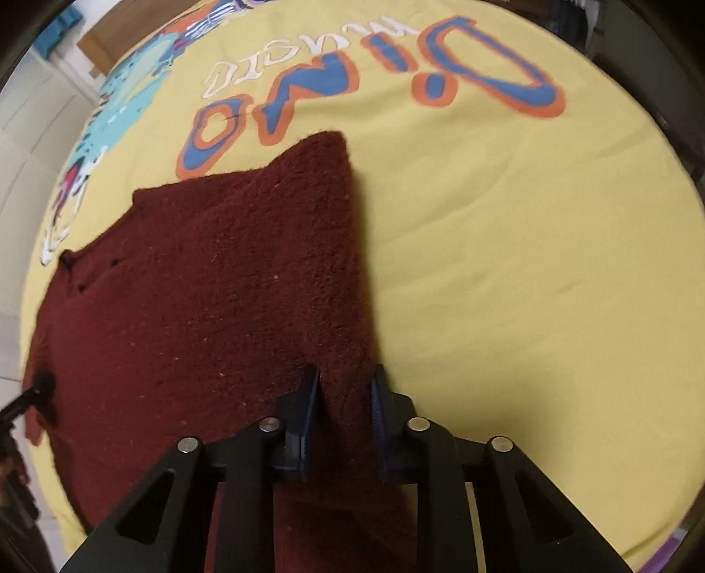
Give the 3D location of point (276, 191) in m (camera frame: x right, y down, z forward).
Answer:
(-0.035, -0.053, 0.121)

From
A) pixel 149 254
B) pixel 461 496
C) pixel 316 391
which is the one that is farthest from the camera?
pixel 149 254

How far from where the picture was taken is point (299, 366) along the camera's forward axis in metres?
0.115

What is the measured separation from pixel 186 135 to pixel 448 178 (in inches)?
9.76

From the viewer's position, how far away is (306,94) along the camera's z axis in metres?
0.170

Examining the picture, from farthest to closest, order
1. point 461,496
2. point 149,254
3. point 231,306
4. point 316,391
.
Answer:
point 149,254 > point 231,306 > point 316,391 > point 461,496

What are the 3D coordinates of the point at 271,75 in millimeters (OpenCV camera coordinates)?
(-78, -229, 196)

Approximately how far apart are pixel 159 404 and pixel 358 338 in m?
0.125

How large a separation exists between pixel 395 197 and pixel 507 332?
3.49 inches

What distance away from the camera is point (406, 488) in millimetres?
99

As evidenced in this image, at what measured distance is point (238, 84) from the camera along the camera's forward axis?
0.206m

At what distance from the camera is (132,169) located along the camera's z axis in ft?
0.710

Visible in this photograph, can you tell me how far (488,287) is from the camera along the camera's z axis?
11.6 centimetres

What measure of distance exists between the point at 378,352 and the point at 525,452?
0.090 m

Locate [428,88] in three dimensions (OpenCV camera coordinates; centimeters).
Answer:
(5.7, -14.9, 14.2)

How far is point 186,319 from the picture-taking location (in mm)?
130

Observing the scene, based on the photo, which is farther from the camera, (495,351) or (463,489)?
(495,351)

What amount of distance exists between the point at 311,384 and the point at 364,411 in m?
0.024

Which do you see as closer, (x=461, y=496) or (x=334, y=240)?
(x=461, y=496)

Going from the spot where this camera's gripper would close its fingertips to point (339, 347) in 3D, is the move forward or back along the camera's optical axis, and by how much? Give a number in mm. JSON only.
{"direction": "back", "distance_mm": 20}

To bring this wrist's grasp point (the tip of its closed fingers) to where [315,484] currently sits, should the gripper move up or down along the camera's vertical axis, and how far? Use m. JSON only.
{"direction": "down", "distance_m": 0.047}

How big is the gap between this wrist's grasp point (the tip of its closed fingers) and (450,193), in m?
0.108

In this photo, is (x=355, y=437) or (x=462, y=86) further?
(x=462, y=86)

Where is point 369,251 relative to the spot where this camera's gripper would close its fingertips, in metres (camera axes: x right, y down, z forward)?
(0.009, -0.061, 0.004)

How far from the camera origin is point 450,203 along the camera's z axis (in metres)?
0.129

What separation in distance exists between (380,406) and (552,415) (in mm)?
91

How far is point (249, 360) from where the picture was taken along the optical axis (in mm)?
119
